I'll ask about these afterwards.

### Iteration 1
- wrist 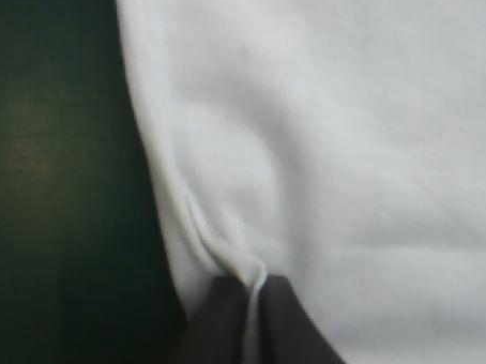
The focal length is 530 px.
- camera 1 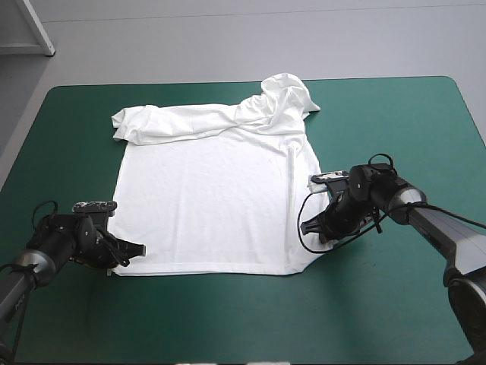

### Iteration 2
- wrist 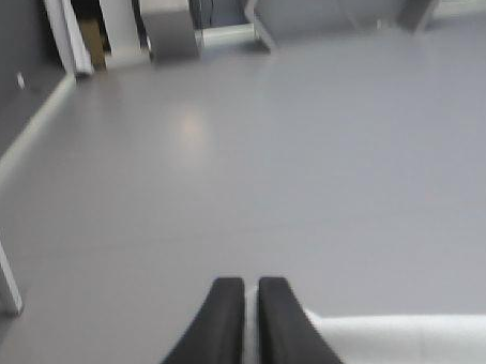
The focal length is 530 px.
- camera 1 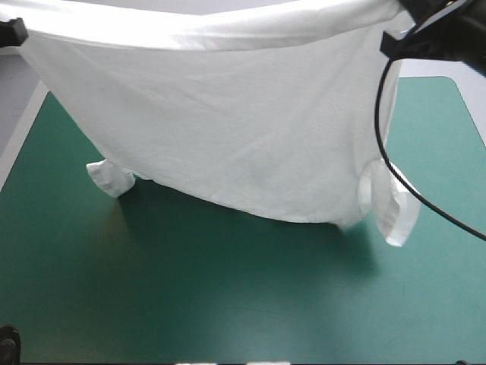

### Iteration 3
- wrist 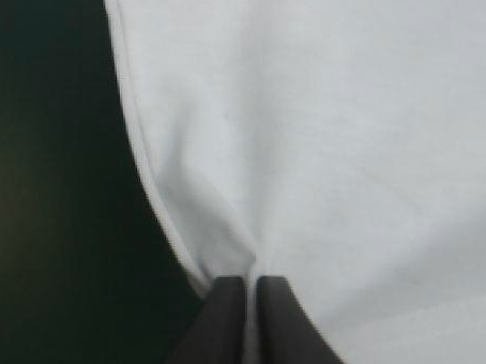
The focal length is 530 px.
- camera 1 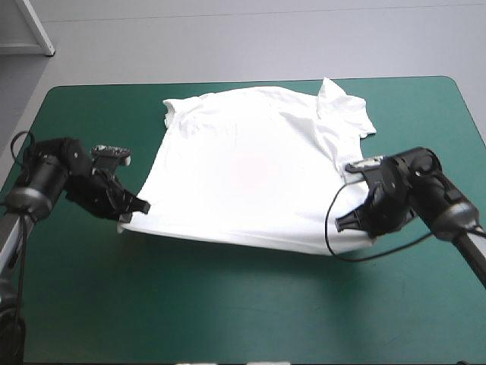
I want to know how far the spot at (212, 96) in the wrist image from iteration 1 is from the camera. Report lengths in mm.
117 mm

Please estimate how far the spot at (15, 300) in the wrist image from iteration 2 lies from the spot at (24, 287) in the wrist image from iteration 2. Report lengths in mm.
176 mm

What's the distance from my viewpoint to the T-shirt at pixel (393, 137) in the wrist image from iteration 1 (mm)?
122 mm

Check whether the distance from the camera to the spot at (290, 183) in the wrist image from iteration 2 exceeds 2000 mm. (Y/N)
Y

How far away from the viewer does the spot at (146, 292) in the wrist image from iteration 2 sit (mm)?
2328 mm

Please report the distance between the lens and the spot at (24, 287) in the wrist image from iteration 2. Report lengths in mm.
2499 mm

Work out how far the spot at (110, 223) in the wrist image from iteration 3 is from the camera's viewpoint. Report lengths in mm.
209 mm

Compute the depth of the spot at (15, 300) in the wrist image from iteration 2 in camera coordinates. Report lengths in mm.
2326 mm

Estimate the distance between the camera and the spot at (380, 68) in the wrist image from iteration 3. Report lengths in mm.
202 mm

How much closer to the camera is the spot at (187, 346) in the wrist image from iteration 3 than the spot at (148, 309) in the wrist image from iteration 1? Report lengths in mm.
30 mm

